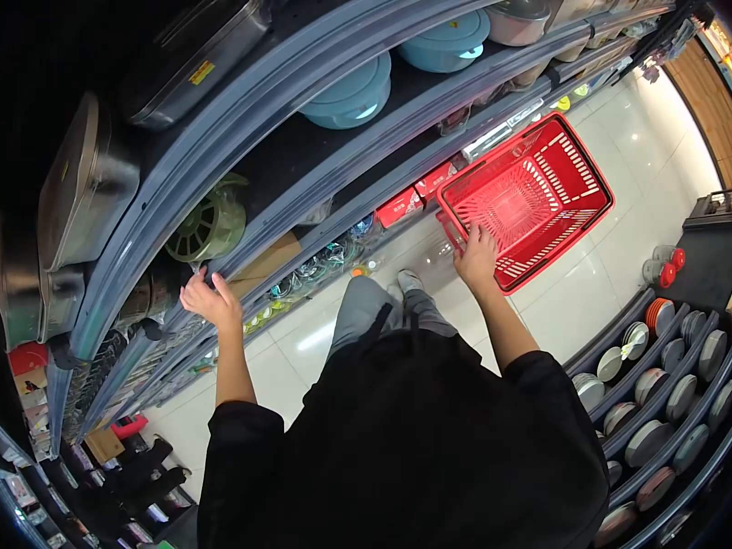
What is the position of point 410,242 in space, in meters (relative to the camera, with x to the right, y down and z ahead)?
(0.209, -0.150, 1.322)

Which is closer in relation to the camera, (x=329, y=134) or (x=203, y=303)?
(x=329, y=134)

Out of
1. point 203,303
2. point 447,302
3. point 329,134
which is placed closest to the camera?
point 329,134

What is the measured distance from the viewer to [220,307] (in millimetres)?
454

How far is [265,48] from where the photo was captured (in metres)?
0.16

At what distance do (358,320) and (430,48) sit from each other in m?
0.58

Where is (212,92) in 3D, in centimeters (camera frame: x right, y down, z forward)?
(-12.8, -15.0, 17.3)

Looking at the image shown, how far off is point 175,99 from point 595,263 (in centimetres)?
189.3

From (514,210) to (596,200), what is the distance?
298 millimetres

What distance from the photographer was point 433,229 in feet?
4.29

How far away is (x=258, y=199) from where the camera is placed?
18.10 inches

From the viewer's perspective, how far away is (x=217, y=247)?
0.39m

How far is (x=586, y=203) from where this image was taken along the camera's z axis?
664 mm

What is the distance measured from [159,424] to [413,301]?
2295 mm

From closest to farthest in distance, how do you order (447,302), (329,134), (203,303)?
1. (329,134)
2. (203,303)
3. (447,302)

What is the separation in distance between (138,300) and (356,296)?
1.749ft

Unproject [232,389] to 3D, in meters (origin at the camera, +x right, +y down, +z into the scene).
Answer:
(-0.220, 0.193, 0.404)

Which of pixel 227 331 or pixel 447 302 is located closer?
pixel 227 331

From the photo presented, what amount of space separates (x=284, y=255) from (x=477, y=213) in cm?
61.5

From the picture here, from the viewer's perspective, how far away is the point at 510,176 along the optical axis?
2.720ft

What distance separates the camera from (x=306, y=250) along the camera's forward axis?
0.74 m

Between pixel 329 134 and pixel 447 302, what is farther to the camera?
pixel 447 302

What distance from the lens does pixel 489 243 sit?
565 mm
